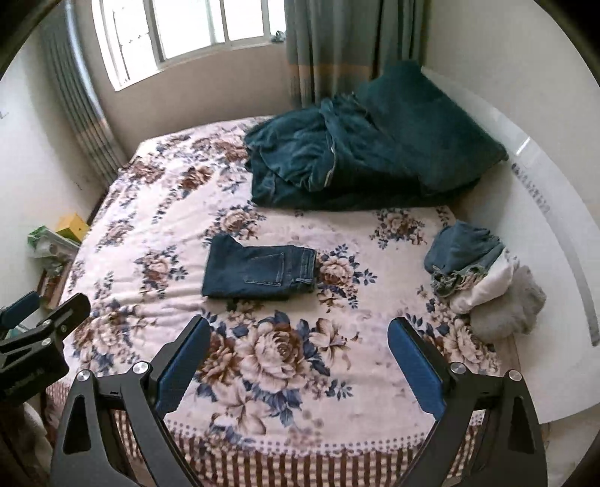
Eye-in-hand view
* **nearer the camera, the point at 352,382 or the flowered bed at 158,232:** The point at 352,382
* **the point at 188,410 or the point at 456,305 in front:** The point at 188,410
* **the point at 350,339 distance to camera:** 59 cm
